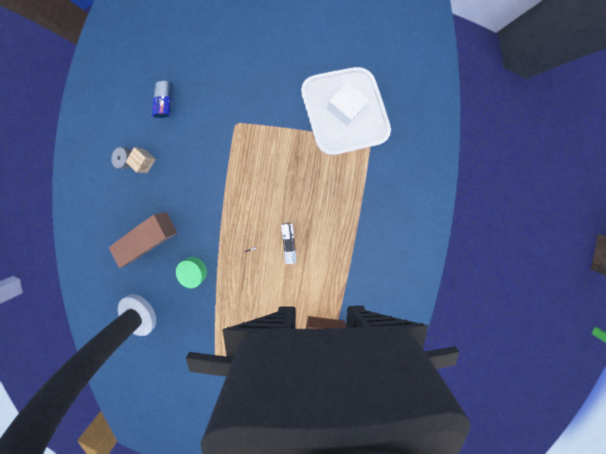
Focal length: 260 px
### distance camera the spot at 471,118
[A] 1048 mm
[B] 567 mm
A

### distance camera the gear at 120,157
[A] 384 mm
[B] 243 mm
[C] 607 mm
A

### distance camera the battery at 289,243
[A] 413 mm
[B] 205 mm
A

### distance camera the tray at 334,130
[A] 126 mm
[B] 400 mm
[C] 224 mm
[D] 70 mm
B

